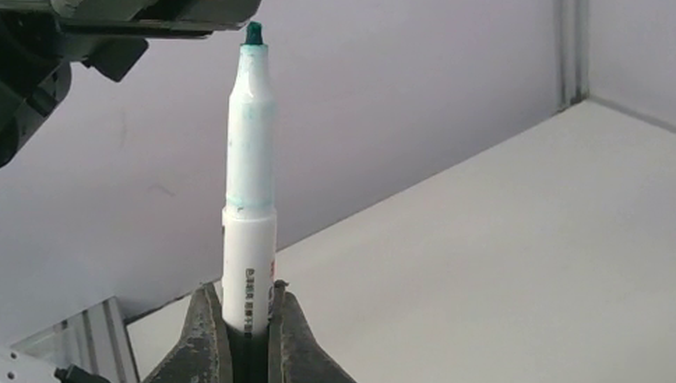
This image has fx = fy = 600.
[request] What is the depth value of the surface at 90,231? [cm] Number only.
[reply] 71.7
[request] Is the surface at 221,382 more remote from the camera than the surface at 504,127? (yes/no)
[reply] No.
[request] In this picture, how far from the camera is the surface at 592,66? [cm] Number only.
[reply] 90.7
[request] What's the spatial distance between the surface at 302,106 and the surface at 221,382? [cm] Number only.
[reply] 70.4
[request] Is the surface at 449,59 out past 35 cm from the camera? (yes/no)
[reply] Yes.
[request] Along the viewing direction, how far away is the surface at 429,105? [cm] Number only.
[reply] 86.1
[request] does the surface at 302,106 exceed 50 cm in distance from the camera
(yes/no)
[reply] Yes.
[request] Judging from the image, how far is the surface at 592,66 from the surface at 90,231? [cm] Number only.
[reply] 72.3
